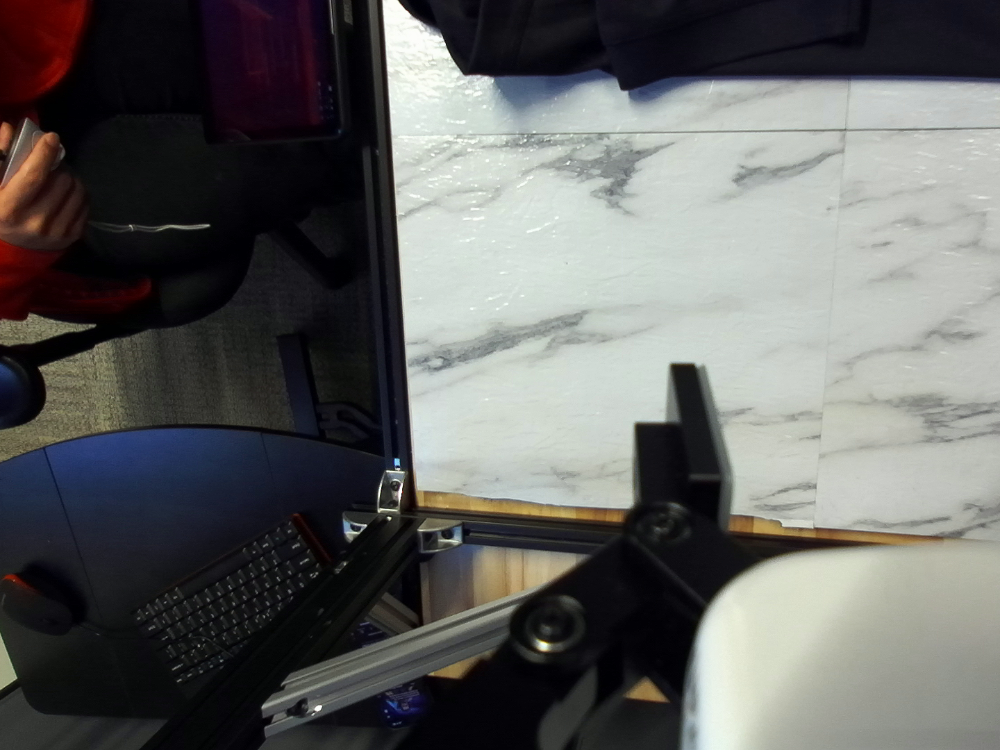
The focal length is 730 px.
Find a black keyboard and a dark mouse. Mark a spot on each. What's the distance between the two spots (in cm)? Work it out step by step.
Black keyboard: at (205, 615), depth ≈ 88.0 cm
Dark mouse: at (34, 603), depth ≈ 92.2 cm
Offset in the image plane ≈ 23.9 cm
Depth offset = 92.2 − 88.0 = 4.2 cm
Total distance = √(offset in the image plane² + depth offset²) = √(23.9² + 4.2²) = 24.3 cm
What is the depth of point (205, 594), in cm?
87.2
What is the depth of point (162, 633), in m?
0.898
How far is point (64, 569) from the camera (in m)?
0.925
